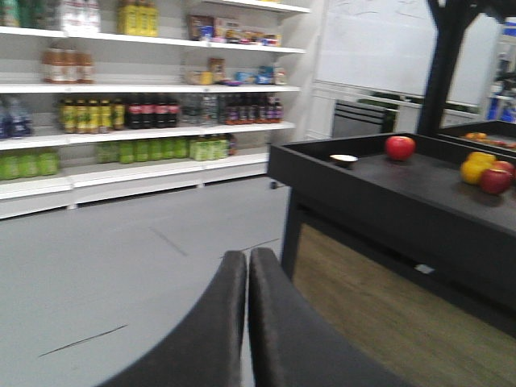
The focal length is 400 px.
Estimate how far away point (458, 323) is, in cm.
87.8
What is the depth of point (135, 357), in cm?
137.8
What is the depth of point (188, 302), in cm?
168.9
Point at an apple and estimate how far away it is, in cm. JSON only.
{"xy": [400, 147], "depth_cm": 139.2}
